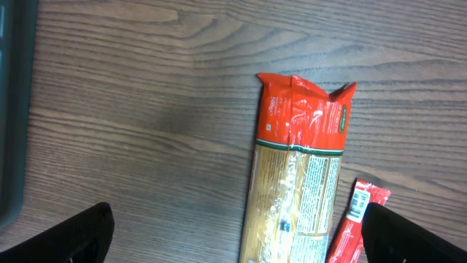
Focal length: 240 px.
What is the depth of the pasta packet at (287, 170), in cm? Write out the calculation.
Physical span ≈ 8.1 cm
Edge pixels: (252, 167), (339, 176)
Span in pixels = √((339 − 252)² + (176 − 167)²) = 87 px
Depth = focal length × physical span ÷ span in pixels = 240 × 8.1 ÷ 87 = 22.3 cm
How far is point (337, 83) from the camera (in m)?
0.24
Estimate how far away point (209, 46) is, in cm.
23.6
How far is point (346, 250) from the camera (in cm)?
24.7
